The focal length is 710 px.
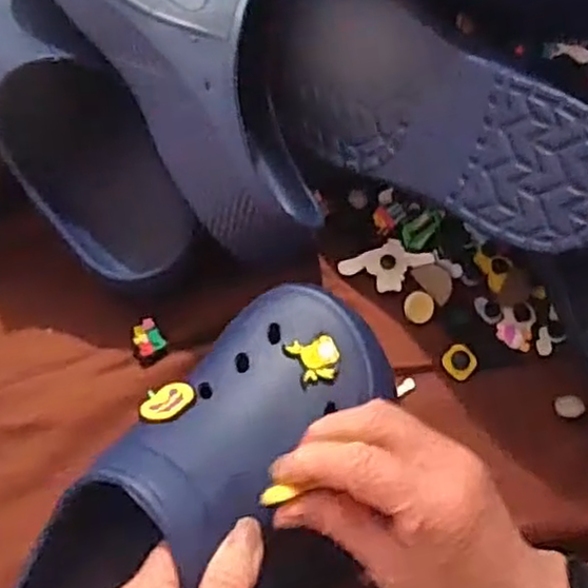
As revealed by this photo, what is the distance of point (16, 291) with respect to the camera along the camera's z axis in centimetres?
48.1

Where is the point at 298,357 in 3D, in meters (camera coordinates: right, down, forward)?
(0.004, 0.032, 0.386)

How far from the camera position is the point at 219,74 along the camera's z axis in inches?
15.79

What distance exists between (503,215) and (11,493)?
0.310m

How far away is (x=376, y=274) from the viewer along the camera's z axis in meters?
0.471

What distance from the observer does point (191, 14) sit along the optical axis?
0.406 meters

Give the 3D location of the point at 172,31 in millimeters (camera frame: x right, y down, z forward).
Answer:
(-69, -151, 401)

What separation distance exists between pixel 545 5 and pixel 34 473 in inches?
16.69

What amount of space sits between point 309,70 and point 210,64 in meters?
0.073

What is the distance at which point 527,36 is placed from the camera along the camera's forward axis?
465mm

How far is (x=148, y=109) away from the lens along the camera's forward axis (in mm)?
406

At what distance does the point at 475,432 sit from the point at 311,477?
150mm

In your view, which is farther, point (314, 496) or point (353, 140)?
point (353, 140)

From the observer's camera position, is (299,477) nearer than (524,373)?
Yes

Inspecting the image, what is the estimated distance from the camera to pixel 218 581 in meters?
0.318

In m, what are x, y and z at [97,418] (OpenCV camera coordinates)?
(-0.111, 0.069, 0.444)

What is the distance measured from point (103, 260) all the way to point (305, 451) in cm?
20.1

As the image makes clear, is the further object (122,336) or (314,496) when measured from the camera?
(122,336)

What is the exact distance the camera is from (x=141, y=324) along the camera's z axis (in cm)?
46.4

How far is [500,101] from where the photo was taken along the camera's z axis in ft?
1.209

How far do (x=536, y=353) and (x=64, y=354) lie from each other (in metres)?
0.292
